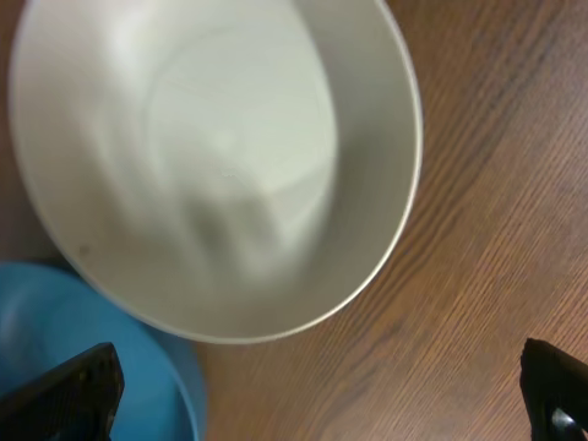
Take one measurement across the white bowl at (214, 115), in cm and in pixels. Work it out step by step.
Real size ≈ 19.9 cm
Edge pixels: (22, 171), (418, 171)
Size in the image = 418 − 22 = 396 px
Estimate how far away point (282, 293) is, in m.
0.241
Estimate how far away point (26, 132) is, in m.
0.200
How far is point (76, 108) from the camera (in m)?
0.216
